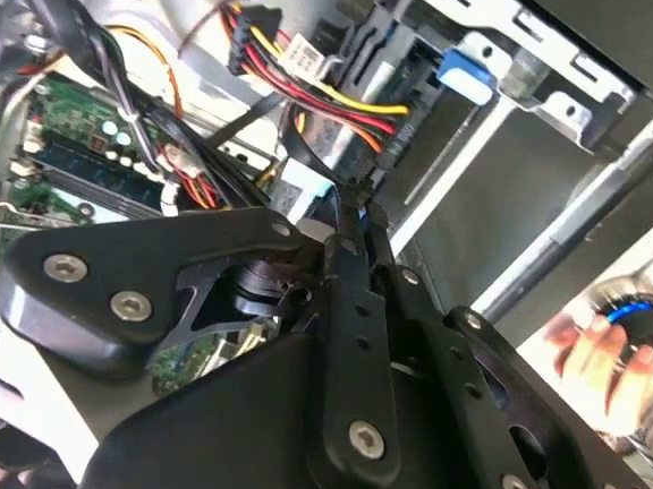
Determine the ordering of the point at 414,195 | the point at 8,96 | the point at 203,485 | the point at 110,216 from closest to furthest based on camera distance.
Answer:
the point at 203,485
the point at 414,195
the point at 8,96
the point at 110,216

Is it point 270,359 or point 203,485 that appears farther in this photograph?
point 270,359

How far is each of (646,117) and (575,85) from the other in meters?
0.023

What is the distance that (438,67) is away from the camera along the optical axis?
5.56 inches

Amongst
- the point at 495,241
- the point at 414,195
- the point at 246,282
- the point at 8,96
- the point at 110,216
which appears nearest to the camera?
the point at 246,282

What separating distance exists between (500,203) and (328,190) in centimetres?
10.7

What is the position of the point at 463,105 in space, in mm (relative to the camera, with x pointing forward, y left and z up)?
(149, -45, 46)

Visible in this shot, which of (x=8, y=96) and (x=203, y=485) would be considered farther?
(x=8, y=96)

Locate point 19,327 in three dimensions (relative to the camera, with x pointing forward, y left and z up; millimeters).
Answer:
(66, 46, -12)

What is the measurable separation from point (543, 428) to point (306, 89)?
0.394 feet

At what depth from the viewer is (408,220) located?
17.0 centimetres

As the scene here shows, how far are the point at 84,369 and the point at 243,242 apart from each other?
4.2 centimetres

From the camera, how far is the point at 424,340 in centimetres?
9.5

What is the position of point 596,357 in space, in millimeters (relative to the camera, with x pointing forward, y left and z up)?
(374, -225, -94)

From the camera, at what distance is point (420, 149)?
15.7cm

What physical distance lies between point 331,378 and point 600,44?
115mm

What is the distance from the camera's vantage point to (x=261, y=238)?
10.4cm

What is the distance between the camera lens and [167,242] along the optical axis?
87mm

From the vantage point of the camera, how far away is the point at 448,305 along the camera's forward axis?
0.785 feet

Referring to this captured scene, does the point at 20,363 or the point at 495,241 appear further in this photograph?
the point at 495,241

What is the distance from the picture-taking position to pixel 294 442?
0.065 meters

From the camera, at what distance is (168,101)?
0.909ft

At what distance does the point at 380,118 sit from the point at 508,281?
0.081 meters
